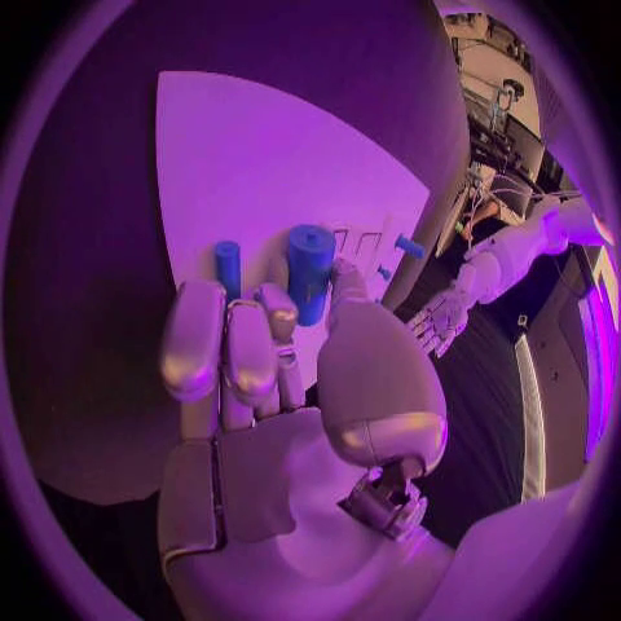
**Question:** Estimate the distance that separates the thinner blue peg seen at 228,268 and the spot at pixel 289,232. Tell me briefly.
**Answer:** 5 centimetres or so.

**Question:** Camera-to-spot at pixel 291,237 range? Tell me briefly.
**Answer:** 11 centimetres or so.

**Question:** What's the distance from my viewpoint to the thinner blue peg seen at 228,268? Tell me briefly.
**Answer:** Somewhere near 9 centimetres.

**Question:** From where this photo was taken, how far away is the spot at pixel 250,242? Tell me briefly.
**Answer:** 10 centimetres from the camera.

**Question:** What's the distance between the spot at pixel 259,202 and the spot at pixel 208,208? Tell me briefly.
**Answer:** Straight line: 3 centimetres.

**Question:** Range to the spot at pixel 326,238? Tell me briefly.
**Answer:** It's 11 centimetres away.

**Question:** Determine the distance from the spot at pixel 250,242 to the spot at pixel 249,208. Tell me briefly.
**Answer:** Estimated: 2 centimetres.

**Question:** is the spot at pixel 208,208 further away than 4.8 centimetres from cam
**Answer:** Yep.

